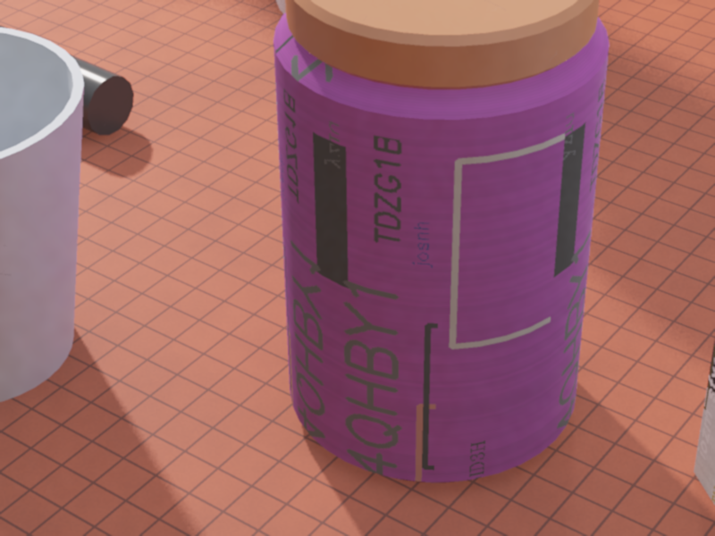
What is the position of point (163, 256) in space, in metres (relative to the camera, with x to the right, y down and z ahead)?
(-0.069, -0.004, 0.549)

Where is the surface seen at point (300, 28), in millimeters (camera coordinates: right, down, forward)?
(-14, -60, 390)

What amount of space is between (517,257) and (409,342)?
38 millimetres

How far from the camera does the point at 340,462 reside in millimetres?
462

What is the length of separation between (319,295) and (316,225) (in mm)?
23

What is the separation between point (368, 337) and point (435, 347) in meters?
0.019

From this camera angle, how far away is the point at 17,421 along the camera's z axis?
1.569 feet

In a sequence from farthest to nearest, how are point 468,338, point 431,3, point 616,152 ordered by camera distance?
1. point 616,152
2. point 468,338
3. point 431,3

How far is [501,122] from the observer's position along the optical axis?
1.242ft

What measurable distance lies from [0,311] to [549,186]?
0.562ft

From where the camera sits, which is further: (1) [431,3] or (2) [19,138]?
(2) [19,138]

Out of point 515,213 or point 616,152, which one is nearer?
point 515,213

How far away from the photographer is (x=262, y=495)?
451mm

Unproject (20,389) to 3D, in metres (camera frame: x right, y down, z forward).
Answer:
(-0.106, 0.038, 0.487)

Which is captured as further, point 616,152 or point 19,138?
point 616,152

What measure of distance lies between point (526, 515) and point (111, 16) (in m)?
0.358

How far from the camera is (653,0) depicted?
71.2 cm

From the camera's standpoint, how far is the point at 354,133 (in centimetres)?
38.6

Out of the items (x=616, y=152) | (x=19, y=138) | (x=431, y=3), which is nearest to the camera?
(x=431, y=3)

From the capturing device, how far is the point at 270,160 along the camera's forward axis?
60.2cm

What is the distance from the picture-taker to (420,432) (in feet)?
1.427

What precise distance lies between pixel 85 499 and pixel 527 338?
0.137 metres

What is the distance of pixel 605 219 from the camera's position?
566 millimetres
